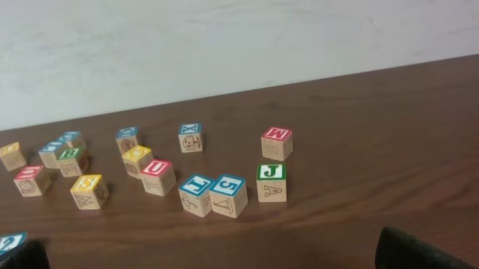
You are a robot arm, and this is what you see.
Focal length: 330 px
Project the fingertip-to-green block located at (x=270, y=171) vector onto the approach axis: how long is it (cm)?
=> 23.2
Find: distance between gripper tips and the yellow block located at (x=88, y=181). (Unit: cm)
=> 32.5
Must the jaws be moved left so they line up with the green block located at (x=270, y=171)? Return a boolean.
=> False
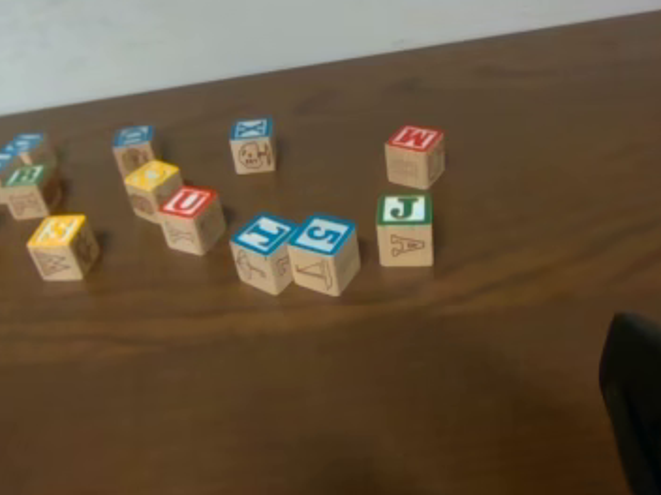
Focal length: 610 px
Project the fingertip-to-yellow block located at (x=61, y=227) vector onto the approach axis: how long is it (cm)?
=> 26.3
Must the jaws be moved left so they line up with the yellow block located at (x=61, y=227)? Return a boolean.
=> True
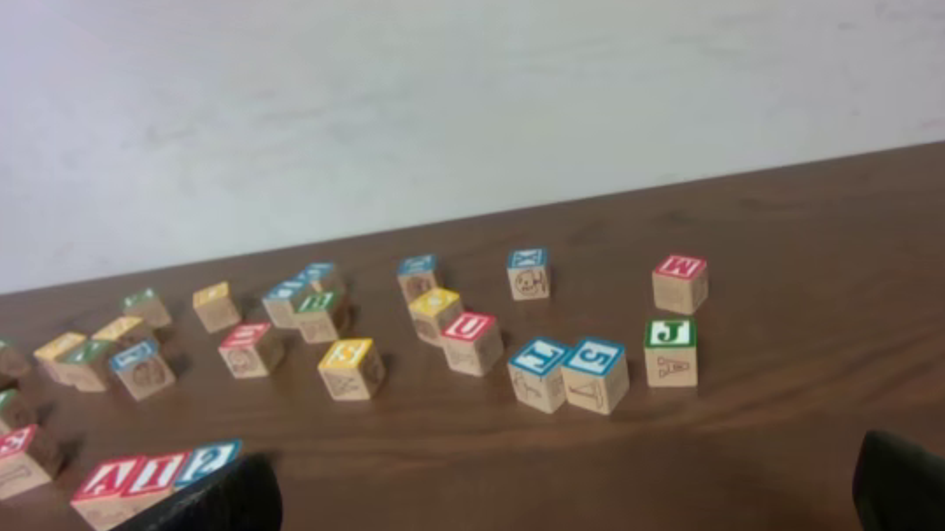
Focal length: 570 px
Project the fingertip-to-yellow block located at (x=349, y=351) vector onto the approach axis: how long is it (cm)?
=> 26.3
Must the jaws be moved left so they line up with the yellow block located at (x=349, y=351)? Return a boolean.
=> True
